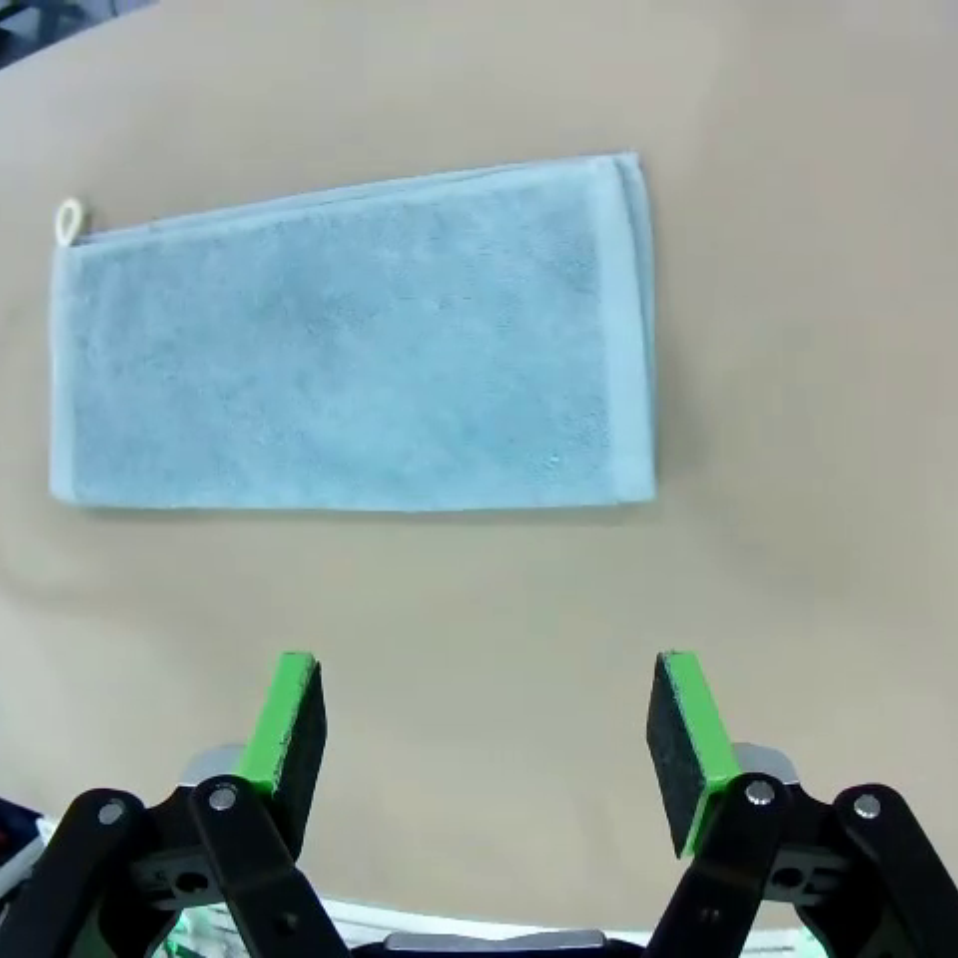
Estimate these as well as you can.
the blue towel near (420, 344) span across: 17.0cm
